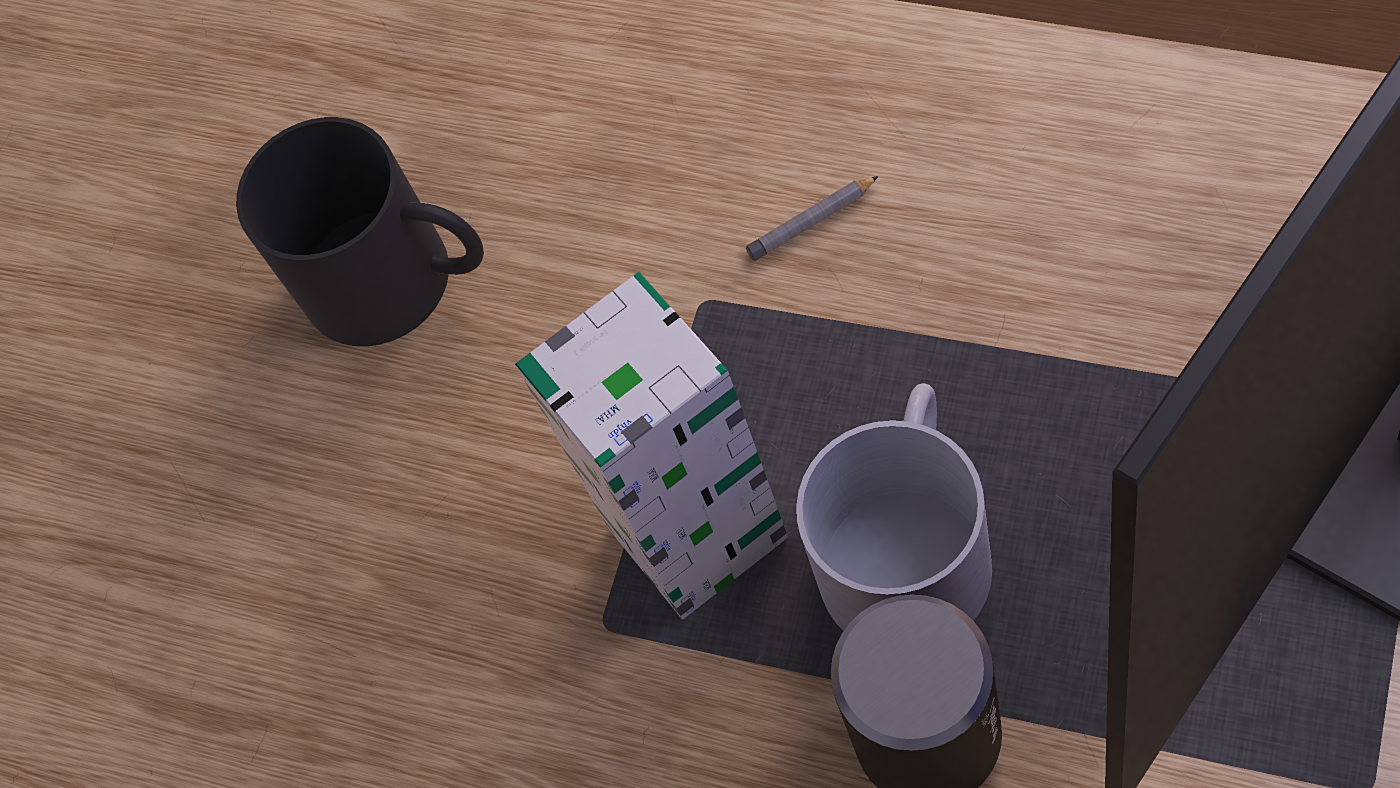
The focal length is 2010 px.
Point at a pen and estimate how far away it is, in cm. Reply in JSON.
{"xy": [808, 218], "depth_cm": 114.5}
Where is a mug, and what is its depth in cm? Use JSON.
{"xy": [895, 516], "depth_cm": 106.3}
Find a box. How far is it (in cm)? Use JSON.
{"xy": [657, 442], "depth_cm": 90.1}
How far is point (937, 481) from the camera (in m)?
1.040
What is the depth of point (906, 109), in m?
1.177
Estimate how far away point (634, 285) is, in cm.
92.1
